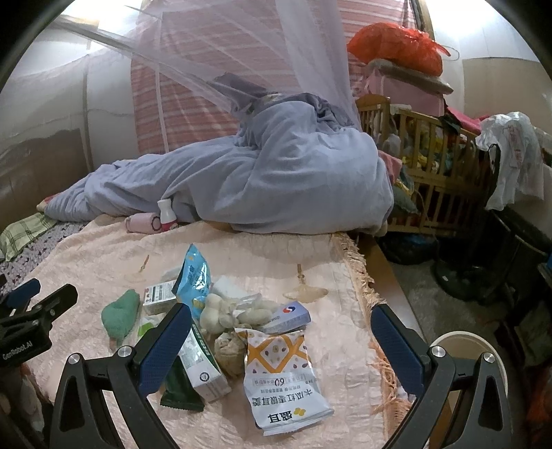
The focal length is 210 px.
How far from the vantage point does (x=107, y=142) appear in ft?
4.303

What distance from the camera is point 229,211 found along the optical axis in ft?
1.479

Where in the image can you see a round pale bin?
[465,349]

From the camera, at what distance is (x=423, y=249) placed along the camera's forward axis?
3.256 feet

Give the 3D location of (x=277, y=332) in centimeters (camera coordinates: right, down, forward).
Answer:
(-0.1, 11.2, 25.6)

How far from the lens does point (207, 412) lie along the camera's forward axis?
178 millimetres

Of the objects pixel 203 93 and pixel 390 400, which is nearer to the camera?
pixel 390 400

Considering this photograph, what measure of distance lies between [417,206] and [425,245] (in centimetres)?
23.6

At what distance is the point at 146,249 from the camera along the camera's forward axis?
49.0 cm

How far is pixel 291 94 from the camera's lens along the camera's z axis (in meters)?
0.503

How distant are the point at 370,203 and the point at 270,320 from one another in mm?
281

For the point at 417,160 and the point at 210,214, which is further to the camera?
the point at 417,160

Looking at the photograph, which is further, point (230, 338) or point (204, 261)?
point (204, 261)

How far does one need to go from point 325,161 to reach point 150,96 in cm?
161.6

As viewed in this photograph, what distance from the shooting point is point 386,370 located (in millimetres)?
197

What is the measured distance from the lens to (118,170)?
85.2 centimetres

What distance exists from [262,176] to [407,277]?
98.8cm

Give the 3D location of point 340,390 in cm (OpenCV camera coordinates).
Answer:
(7.2, 16.7, 19.6)
